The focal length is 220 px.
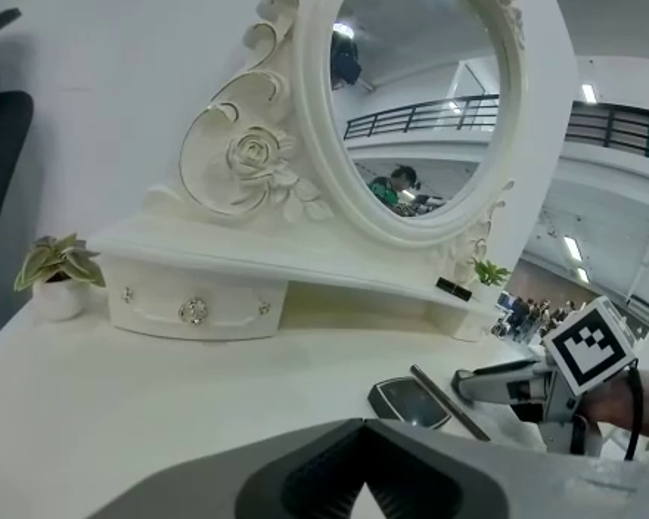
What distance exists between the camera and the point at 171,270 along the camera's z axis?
17.5 cm

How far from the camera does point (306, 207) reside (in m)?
0.33

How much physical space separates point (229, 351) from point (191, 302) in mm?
61

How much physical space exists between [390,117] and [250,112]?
5.41m

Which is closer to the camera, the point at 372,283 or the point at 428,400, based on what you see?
the point at 428,400

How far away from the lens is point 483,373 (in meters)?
0.21

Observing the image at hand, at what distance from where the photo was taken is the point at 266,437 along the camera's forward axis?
124mm

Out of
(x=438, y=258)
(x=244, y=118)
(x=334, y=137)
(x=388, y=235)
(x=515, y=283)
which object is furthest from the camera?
(x=515, y=283)

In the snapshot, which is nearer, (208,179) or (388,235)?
(208,179)

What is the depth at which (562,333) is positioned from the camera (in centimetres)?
12.4

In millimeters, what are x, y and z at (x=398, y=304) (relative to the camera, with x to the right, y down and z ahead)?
(160, 94, 453)

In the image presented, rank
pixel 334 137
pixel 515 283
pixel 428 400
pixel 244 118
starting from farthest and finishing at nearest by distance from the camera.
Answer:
pixel 515 283, pixel 334 137, pixel 244 118, pixel 428 400

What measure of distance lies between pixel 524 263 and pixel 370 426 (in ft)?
19.48

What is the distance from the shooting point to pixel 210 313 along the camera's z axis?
196 millimetres

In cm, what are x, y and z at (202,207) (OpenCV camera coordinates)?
(-15.1, -6.9, 27.2)

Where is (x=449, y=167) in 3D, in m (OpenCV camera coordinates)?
(1.953, -1.591, 3.286)

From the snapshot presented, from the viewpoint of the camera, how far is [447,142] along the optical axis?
323.1 cm

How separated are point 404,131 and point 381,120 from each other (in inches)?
31.76

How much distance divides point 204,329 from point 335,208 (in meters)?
0.24

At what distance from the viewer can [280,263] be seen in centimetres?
21.6

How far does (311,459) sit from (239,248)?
207 mm

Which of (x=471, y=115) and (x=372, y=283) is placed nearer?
(x=372, y=283)

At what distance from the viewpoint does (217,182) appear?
0.887ft
